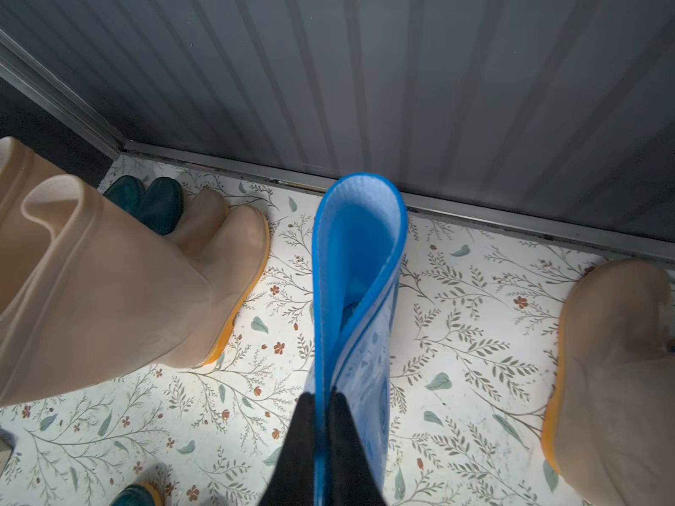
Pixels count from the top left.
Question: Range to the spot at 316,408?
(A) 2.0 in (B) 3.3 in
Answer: B

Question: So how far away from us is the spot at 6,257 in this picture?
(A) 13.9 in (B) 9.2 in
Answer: B

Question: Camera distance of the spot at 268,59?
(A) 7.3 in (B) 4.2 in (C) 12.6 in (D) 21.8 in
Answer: C

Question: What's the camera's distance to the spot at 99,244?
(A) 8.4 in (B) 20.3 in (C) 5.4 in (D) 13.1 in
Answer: A

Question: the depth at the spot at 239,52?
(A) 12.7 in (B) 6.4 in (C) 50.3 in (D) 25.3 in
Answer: A

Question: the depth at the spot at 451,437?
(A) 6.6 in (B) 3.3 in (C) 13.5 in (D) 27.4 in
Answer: C

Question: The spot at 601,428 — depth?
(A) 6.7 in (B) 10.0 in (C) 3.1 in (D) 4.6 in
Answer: B

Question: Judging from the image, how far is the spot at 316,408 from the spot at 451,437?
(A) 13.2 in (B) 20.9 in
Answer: A

